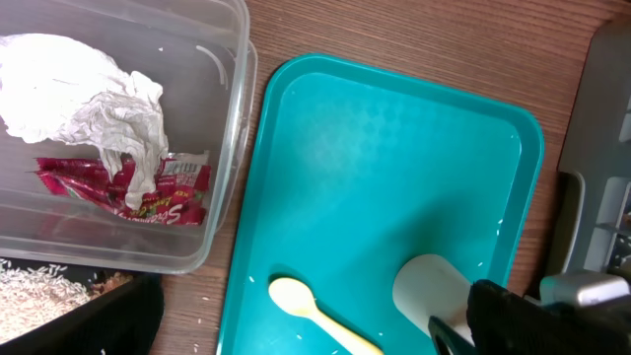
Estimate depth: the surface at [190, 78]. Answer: 28.5 centimeters
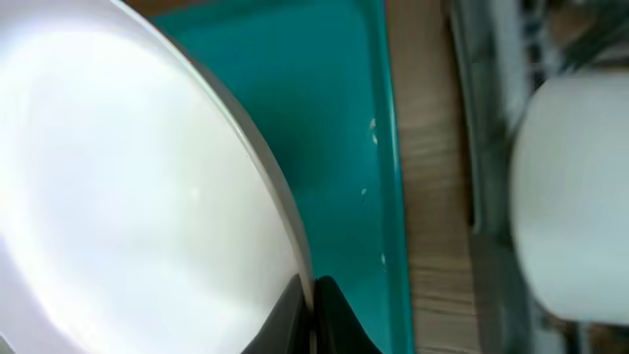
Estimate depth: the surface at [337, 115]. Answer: 26.4 centimeters
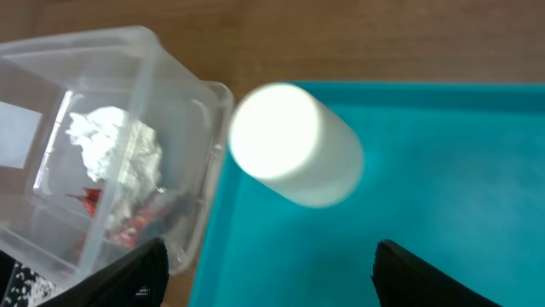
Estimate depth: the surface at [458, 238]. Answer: 17.6 centimeters
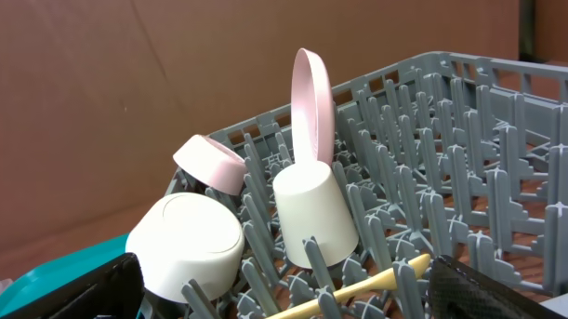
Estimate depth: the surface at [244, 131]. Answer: 58.0 centimeters
